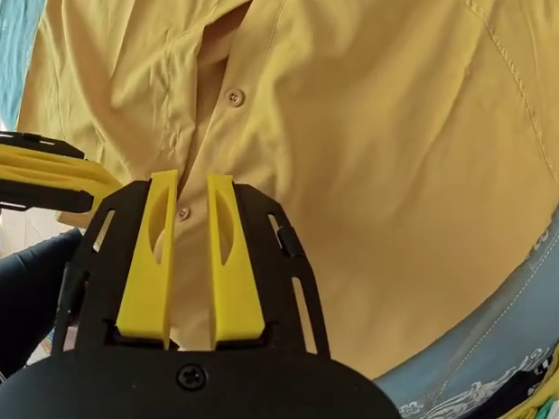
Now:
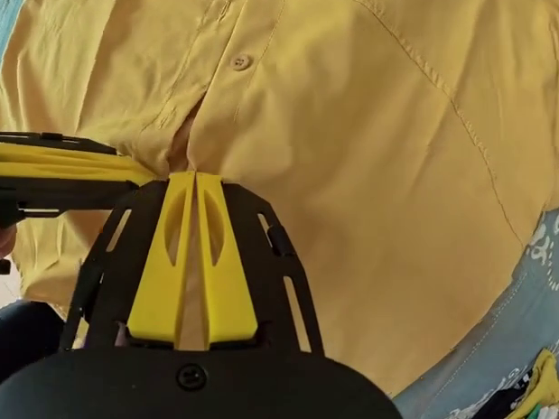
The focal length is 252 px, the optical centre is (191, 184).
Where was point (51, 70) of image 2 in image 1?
[97, 2]
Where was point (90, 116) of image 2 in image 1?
[134, 38]
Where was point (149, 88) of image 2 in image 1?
[194, 5]
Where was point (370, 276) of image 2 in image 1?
[413, 199]
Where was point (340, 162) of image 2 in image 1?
[381, 70]
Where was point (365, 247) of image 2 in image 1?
[408, 164]
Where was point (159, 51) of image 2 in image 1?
out of view
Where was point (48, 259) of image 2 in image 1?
hidden
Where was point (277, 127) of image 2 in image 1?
[319, 32]
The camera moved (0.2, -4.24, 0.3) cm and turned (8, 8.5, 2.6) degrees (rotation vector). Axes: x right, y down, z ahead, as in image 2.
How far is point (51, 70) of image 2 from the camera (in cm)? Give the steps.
Match in image 1: (97, 2)
Lens distortion: too large to triangulate
Depth ≈ 22.5 cm
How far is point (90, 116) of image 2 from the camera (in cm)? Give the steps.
Match in image 1: (134, 38)
Lens distortion: too large to triangulate
Depth ≈ 21.1 cm
